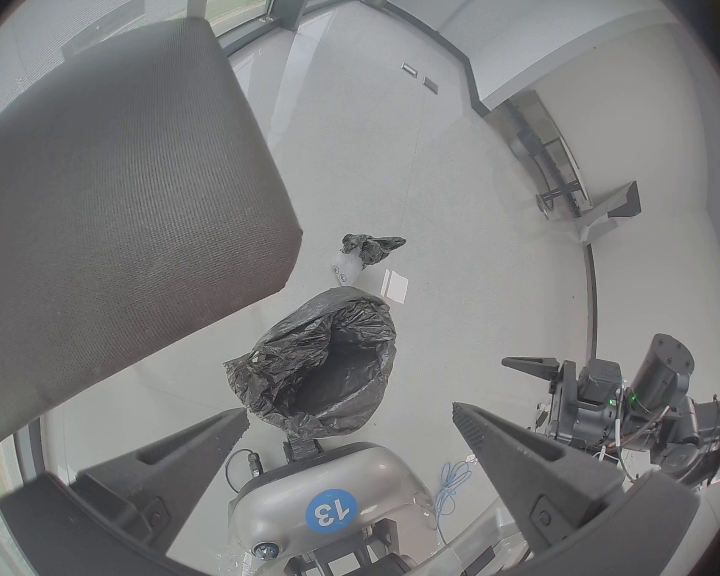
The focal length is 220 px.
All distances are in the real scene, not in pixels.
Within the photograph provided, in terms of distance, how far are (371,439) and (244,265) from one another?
706mm

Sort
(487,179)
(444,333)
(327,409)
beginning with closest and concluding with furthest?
1. (327,409)
2. (444,333)
3. (487,179)

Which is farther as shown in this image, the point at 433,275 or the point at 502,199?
the point at 502,199

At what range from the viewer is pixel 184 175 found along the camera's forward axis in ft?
0.34

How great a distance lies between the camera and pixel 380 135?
0.80 m

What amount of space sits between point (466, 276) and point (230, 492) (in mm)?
1133

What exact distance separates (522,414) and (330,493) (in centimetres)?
142.0

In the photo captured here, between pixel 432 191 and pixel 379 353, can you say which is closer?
pixel 379 353

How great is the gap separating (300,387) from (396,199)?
2.283ft

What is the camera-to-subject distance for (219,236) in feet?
0.37

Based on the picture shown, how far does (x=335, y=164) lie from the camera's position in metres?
0.68

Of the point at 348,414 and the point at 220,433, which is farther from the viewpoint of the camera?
the point at 348,414

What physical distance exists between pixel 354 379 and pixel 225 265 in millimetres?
285

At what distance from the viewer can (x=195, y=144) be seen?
0.11 m

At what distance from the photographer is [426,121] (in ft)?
3.22

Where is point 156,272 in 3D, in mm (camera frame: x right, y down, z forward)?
(-111, -10, 91)

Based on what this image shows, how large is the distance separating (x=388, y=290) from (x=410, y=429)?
500mm

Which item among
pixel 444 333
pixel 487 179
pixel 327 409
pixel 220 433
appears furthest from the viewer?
pixel 487 179

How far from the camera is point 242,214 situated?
0.12 m

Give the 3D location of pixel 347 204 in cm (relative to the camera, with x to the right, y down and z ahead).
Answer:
(-3.7, -26.7, 68.0)

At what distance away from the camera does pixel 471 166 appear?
1.10 metres

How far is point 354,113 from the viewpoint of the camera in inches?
29.85

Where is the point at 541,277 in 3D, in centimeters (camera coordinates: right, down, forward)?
(134.5, -9.2, 138.0)
